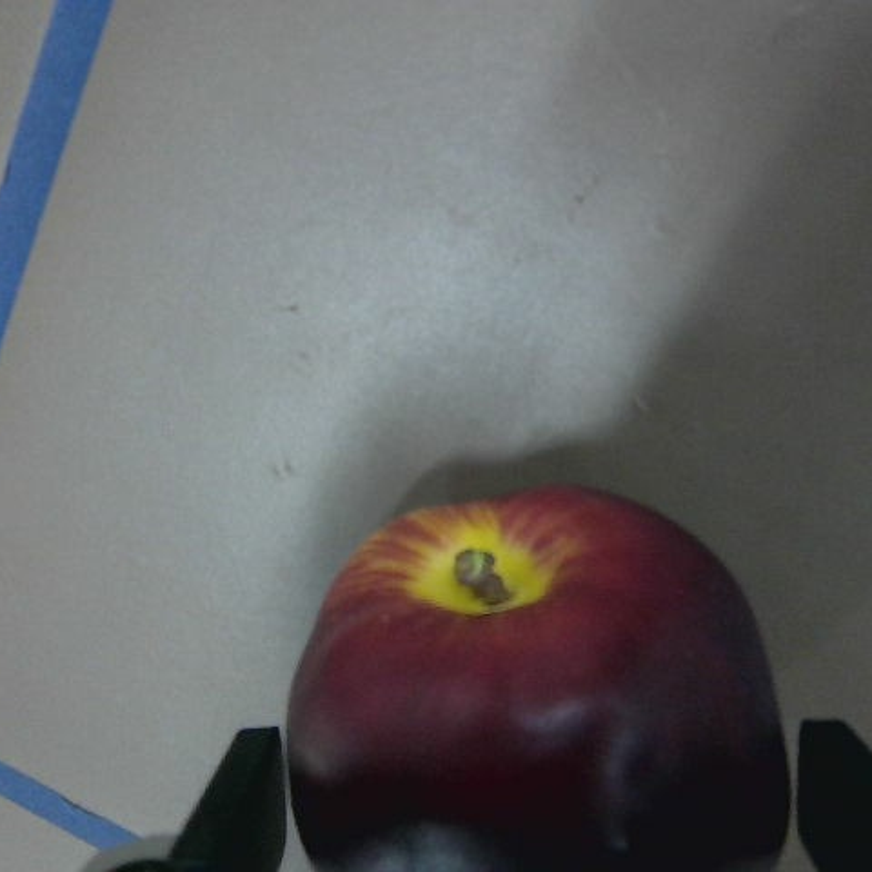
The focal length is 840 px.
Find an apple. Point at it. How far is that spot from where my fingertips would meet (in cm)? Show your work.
Where the fingertips would meet: pixel (535, 741), depth ≈ 16.0 cm
Apple: pixel (531, 685), depth ≈ 11.6 cm
Forward = object depth − fingertip depth = 11.6 − 16.0 = -4.4 cm
Right of the fingertips ≈ -0.4 cm
Down from the fingertips ≈ -2.4 cm
Straight-line distance = √(forward² + right² + down²) = √((-4.4)² + (-0.4)² + (-2.4)²) = 5.0 cm
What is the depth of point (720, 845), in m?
0.120
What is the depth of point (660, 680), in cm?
11.9
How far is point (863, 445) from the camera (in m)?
0.149
